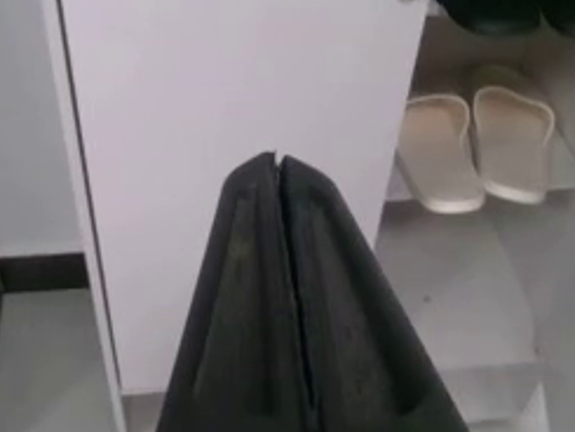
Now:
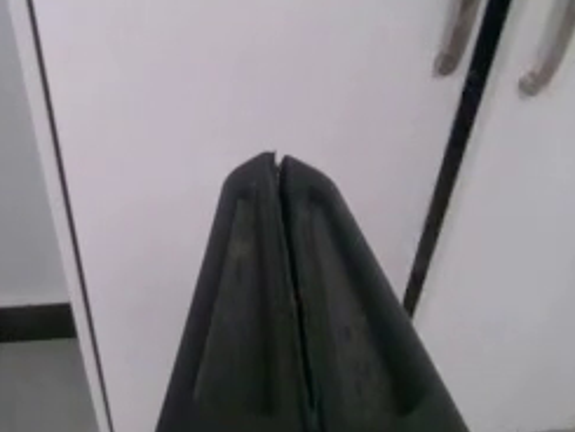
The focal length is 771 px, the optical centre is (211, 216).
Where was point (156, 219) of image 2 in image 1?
[155, 137]
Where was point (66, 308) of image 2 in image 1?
[78, 258]
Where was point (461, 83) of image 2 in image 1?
[425, 6]
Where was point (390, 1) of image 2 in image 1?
out of view
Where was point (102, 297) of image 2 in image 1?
[107, 214]
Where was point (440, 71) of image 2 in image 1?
out of view
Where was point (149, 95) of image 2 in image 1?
[149, 16]
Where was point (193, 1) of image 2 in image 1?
out of view
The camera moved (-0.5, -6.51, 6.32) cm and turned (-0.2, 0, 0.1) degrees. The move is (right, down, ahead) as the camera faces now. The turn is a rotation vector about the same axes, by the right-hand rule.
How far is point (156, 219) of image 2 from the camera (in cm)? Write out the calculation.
In image 1: (155, 137)
Lens distortion: small
With the camera's turn undone = (155, 137) rotated by (0.2, 0, -0.1) degrees = (155, 134)
Shift in y = 134 - 219 = -85 px
Pixels from centre = 134 - 216 = -82 px
Depth = (focal length · move down - pixels from centre · move ahead) / shift = (771 · (-6.51) - (-82) · 6.32) / (-85) = (-5019.21 - (-518.24)) / (-85) = -4500.97 / (-85) = 53.0 cm
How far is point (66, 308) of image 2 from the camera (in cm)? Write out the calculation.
In image 1: (78, 258)
Lens distortion: small
With the camera's turn undone = (78, 258) rotated by (0.2, 0, -0.1) degrees = (78, 256)
Shift in y = 256 - 308 = -52 px
Pixels from centre = 256 - 216 = 40 px
Depth = (focal length · move down - pixels from centre · move ahead) / shift = (771 · (-6.51) - 40 · 6.32) / (-52) = (-5019.21 - 252.8) / (-52) = -5272.01 / (-52) = 101.4 cm
